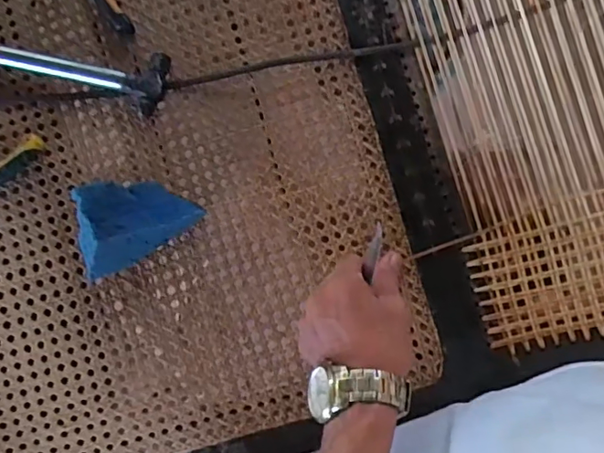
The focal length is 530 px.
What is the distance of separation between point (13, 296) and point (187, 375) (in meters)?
0.178

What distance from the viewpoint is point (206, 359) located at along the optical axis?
0.475m

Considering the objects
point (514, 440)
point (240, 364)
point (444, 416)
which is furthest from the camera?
point (240, 364)

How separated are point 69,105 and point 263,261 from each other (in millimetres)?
233

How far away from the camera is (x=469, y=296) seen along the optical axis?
1.582 feet

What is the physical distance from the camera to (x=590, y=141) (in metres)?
0.447

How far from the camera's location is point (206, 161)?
1.606 ft

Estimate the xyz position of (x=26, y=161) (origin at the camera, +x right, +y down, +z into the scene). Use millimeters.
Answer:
(-251, -59, 477)

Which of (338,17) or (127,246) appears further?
(338,17)

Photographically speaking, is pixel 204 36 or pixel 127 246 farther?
pixel 204 36

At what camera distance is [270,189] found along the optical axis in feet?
1.596

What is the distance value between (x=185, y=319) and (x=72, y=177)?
0.555ft

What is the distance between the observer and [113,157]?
0.491m

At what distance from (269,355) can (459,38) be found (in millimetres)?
335

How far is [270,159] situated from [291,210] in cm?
5.2

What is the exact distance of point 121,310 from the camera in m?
0.479

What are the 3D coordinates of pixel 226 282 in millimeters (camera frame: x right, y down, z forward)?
(-70, 52, 481)

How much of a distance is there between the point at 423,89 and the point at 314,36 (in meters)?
0.112

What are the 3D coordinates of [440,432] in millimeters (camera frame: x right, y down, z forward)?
(103, 153, 390)

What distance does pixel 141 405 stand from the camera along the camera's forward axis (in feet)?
1.556

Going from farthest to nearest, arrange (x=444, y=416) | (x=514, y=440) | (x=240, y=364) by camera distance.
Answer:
(x=240, y=364) > (x=444, y=416) > (x=514, y=440)

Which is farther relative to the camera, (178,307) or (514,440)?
(178,307)

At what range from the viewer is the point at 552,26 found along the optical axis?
1.494 feet
